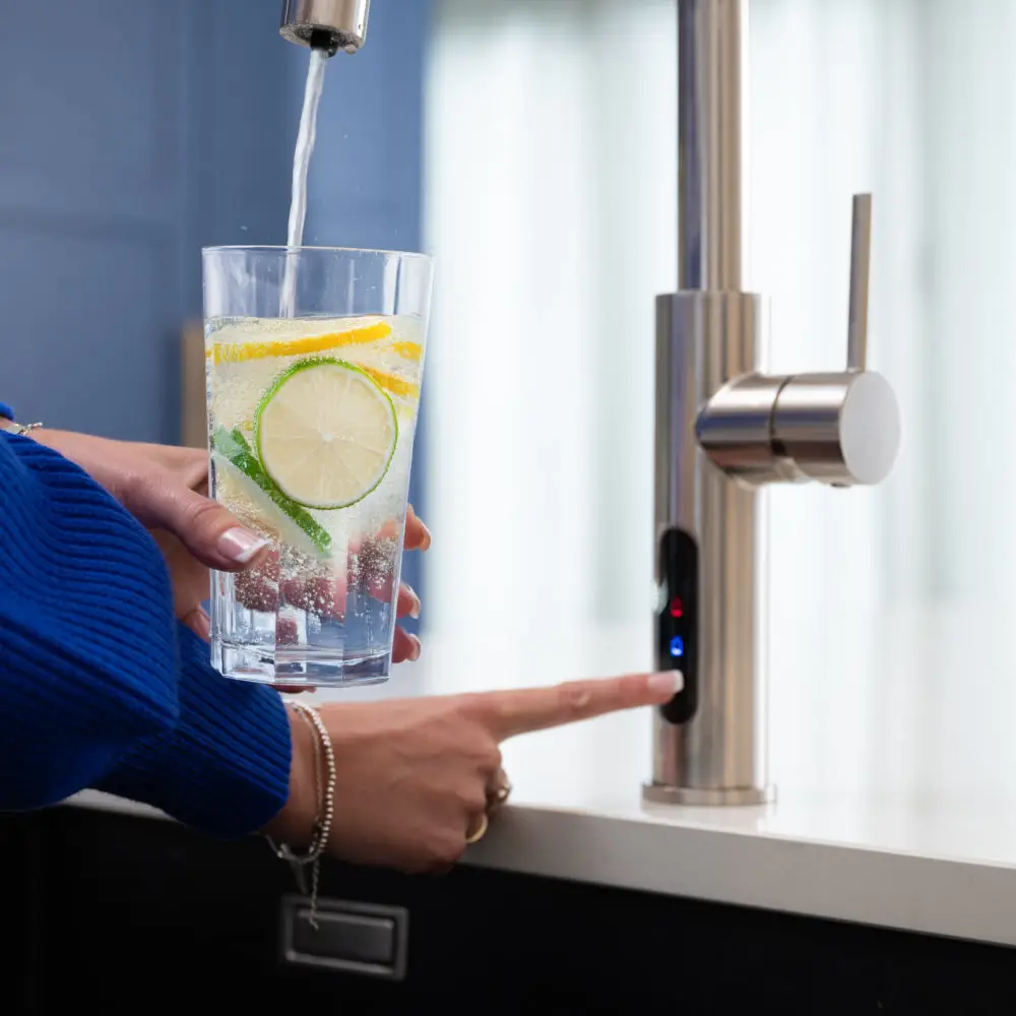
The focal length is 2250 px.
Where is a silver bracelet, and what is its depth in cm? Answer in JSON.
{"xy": [323, 812], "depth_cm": 90.8}
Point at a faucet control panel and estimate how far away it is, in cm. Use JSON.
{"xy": [679, 619], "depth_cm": 92.4}
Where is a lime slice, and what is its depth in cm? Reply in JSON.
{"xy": [325, 433], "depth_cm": 73.6}
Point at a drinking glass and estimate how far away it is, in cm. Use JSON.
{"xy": [313, 451], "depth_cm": 73.7}
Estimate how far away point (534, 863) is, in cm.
88.1
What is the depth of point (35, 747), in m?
0.76
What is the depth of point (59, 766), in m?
0.77
